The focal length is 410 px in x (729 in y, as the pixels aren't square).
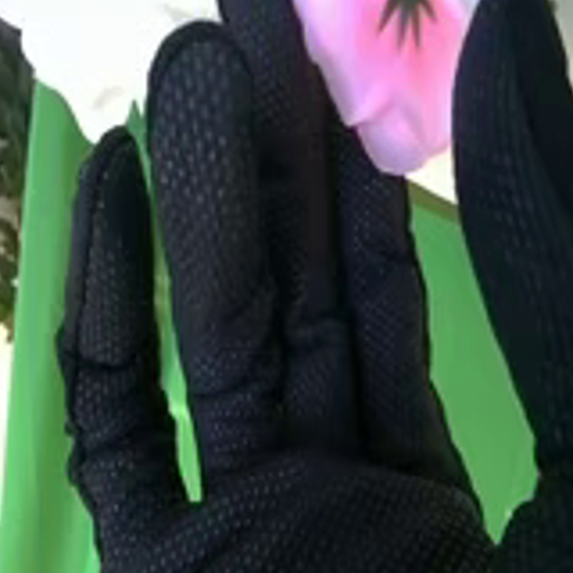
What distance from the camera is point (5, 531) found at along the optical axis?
2.665 feet

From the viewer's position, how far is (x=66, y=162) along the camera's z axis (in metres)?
0.730

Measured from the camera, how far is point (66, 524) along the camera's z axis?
0.836 metres

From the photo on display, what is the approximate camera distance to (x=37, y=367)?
0.783m

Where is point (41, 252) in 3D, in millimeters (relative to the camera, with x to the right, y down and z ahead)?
(-439, -34, 752)

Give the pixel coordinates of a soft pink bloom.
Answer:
(420, 80)

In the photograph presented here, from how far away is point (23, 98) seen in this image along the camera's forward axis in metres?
2.097

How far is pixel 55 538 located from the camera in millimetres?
834

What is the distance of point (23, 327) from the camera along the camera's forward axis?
0.773m

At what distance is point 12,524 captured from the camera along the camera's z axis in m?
0.813
